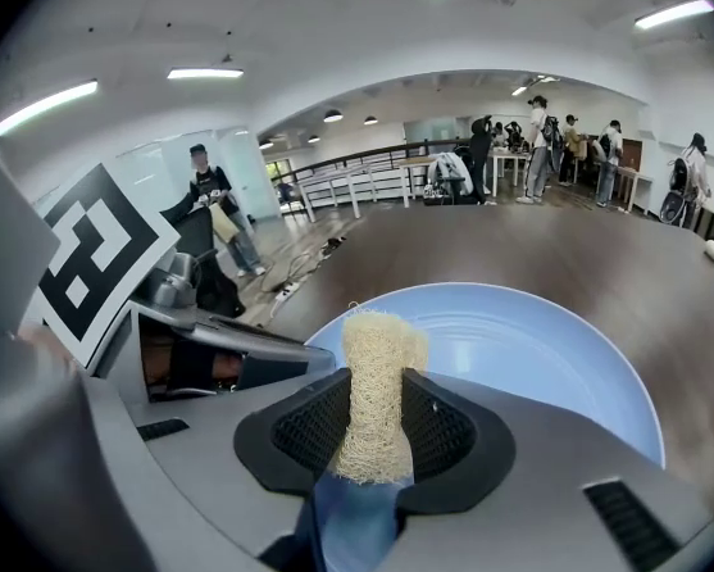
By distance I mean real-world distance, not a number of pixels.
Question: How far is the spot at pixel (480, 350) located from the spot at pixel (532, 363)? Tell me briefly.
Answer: 43 mm

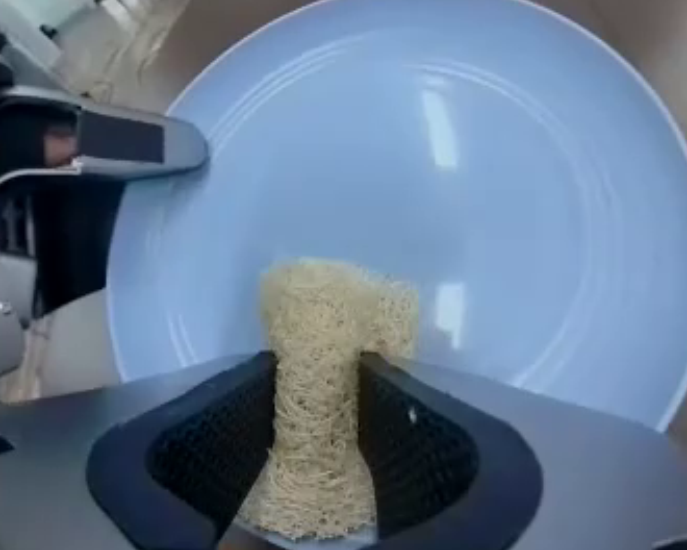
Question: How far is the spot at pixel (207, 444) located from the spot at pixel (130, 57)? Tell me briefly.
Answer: 2764 mm

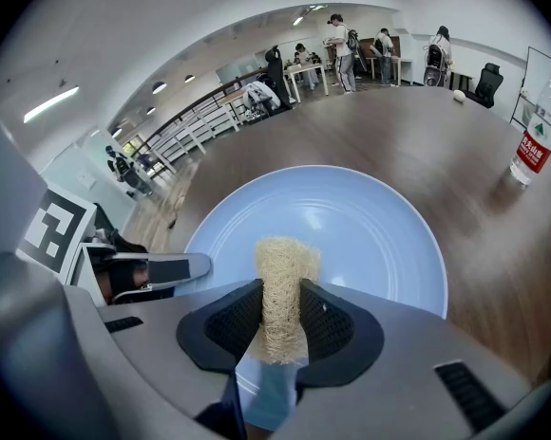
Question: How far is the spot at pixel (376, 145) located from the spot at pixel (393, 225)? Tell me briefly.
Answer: 165 mm

